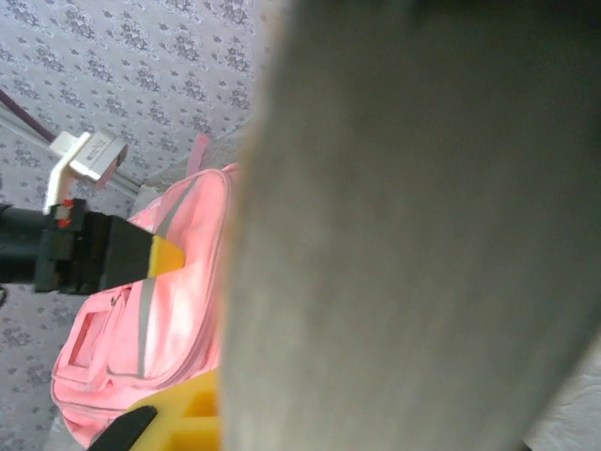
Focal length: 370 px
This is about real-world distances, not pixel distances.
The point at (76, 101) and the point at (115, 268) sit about 64.5 cm from each other.
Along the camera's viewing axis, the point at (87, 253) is 24.0 cm out.
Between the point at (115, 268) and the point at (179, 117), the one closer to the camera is the point at (115, 268).
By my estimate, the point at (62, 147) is 26.8 cm from the camera.
